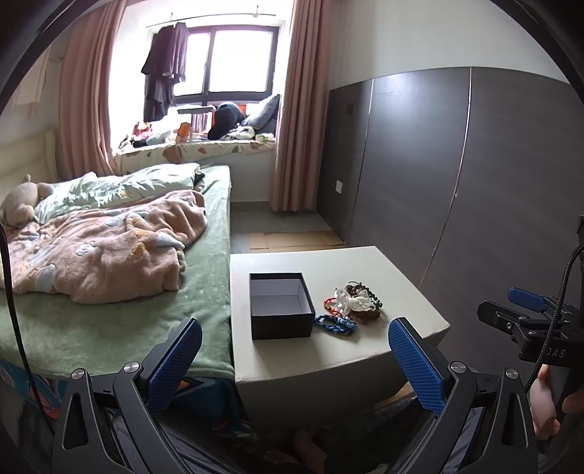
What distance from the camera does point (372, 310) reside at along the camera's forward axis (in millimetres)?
414

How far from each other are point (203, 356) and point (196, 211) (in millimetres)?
511

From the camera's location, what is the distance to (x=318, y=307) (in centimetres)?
44.8

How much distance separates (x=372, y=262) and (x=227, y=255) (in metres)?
0.407

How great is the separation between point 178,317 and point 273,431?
0.447m

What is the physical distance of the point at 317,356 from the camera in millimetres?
340

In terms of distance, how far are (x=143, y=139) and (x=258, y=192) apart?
4.824ft

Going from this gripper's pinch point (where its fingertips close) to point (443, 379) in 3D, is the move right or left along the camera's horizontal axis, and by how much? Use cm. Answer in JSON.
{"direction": "right", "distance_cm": 5.5}

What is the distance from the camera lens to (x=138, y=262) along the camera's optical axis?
0.389 metres

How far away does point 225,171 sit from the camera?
1.518 metres

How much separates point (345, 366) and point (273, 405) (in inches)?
6.45

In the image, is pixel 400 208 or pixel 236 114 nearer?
pixel 400 208

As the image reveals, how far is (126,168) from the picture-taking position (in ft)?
4.916

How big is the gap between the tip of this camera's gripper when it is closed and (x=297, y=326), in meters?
0.242

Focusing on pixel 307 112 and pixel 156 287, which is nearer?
pixel 156 287

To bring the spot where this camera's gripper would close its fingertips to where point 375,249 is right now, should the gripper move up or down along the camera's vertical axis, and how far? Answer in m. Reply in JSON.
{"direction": "up", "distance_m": 0.048}

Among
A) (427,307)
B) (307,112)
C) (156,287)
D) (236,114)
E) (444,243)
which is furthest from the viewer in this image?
(236,114)

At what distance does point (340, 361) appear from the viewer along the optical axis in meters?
0.330

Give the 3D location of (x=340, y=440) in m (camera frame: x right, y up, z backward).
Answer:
(0.144, -0.576, -0.503)

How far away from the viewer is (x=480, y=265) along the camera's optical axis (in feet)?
1.935

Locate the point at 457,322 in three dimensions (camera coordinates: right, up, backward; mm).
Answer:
(643, -272, -685)

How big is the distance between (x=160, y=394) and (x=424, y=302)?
1.777ft

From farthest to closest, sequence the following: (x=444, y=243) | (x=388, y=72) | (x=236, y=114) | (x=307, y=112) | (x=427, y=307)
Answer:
(x=236, y=114) > (x=307, y=112) > (x=388, y=72) > (x=444, y=243) > (x=427, y=307)

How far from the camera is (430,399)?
61 mm

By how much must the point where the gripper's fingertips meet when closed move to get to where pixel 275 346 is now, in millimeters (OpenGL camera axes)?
(-31, -120, -222)

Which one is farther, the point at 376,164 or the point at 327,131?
the point at 327,131

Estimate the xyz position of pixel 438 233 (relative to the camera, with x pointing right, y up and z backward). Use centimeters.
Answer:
(59.7, 8.1, -79.2)
